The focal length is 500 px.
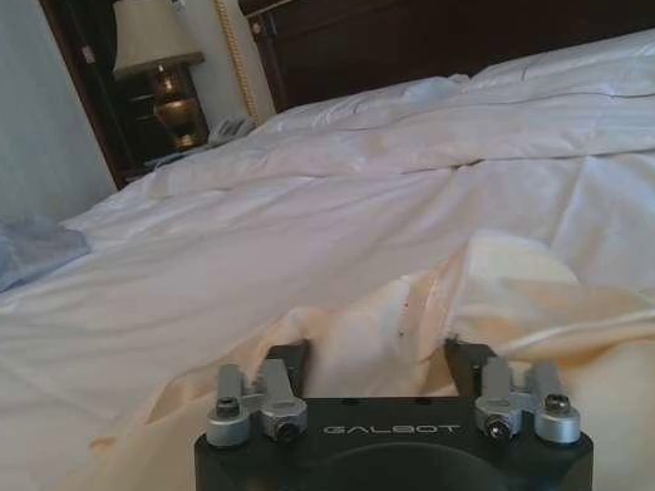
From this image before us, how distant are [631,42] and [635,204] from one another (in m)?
0.99

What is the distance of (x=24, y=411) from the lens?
0.39 m

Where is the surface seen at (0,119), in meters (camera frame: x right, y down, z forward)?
(-1.959, -0.754, 3.028)

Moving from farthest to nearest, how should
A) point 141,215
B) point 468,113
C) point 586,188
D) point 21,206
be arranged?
1. point 21,206
2. point 141,215
3. point 468,113
4. point 586,188

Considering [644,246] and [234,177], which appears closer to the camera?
[644,246]

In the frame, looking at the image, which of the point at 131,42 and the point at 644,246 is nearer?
the point at 644,246

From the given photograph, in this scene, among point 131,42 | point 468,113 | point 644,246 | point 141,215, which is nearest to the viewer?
point 644,246

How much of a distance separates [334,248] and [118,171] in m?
3.25

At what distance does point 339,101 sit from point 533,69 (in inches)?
32.31

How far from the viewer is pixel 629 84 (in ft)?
2.51

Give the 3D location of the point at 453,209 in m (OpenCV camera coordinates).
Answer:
(0.151, -0.044, 0.585)

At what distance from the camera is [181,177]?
133.6cm

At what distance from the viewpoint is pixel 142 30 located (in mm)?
2253

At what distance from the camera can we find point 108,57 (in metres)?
3.31

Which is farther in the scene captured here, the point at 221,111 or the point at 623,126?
the point at 221,111

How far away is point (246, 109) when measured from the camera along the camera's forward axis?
2512 millimetres

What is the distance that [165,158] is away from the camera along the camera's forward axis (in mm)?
2322

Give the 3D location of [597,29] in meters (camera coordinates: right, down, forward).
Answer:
(0.839, -0.670, 1.481)

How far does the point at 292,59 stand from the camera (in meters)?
2.17

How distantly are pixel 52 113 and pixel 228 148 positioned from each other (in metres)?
2.35

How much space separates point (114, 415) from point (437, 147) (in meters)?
0.62

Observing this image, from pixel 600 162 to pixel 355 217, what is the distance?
1.045 ft

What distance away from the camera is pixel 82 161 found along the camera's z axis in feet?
11.13
